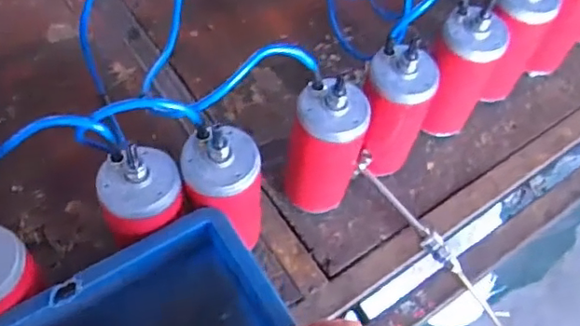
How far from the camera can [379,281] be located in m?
0.665

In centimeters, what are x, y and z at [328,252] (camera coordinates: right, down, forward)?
(4.6, 10.7, 67.4)

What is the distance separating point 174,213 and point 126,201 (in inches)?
2.11

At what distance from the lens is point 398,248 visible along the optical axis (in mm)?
682

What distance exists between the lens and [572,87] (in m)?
0.814

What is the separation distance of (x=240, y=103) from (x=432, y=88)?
0.923ft

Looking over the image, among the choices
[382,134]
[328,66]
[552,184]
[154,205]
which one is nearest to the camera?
[154,205]

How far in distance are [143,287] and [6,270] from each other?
138 mm

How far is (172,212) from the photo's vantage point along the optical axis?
544 mm

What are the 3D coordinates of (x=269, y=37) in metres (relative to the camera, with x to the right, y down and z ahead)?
(-0.031, -0.183, 0.830)

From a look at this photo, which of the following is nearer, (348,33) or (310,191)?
(310,191)

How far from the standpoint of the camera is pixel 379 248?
2.239 ft

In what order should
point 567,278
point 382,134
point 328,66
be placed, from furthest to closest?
1. point 567,278
2. point 328,66
3. point 382,134

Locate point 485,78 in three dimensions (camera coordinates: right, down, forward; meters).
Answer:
(0.245, -0.106, 0.713)

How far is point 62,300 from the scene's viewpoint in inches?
19.39

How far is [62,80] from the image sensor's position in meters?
0.772

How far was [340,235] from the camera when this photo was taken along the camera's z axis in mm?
687

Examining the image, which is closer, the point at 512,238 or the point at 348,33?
the point at 512,238

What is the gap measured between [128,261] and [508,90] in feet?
1.852

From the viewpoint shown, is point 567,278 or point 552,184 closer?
point 552,184

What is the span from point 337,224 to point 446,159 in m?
0.176

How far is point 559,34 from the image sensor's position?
75.4cm

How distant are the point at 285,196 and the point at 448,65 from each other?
0.266m
